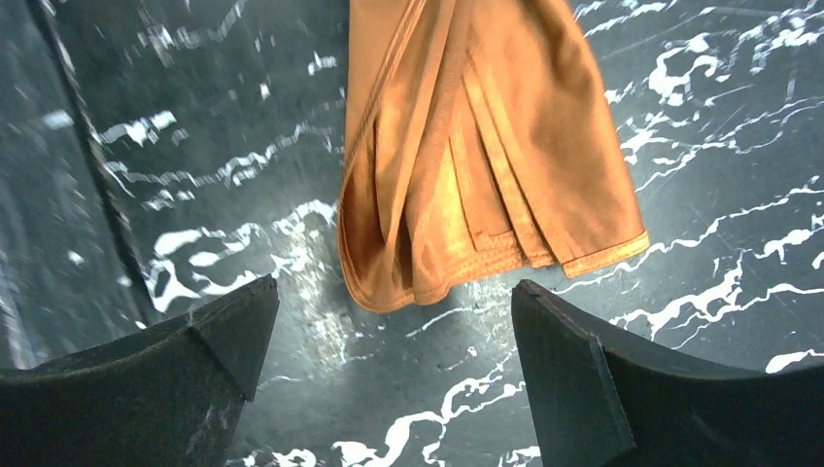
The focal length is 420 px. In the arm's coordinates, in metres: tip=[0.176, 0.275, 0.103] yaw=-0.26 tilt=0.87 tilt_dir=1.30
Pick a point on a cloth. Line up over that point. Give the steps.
Cloth: pixel (488, 190)
Spot straight below the gripper: (392, 273)
Offset right in the image: about 0.053 m
Offset up in the image: about 0.044 m
Image right, in the arm's axes = (cos(yaw), sin(yaw)) = (cos(-0.26), sin(-0.26)) = (0.966, -0.257)
Image up, in the arm's axes = (-sin(yaw), cos(yaw)) = (0.257, 0.966)
Move = offset right * image right + offset up * image up = 0.053 * (0.966, -0.257) + 0.044 * (0.257, 0.966) = (0.063, 0.029) m
Goal = tip + move = (0.176, 0.275) + (0.063, 0.029) = (0.239, 0.304) m
Distance to move = sqrt(0.063^2 + 0.029^2) = 0.069 m
Lined up already (within 0.02 m)? 0.069 >= 0.02, so no
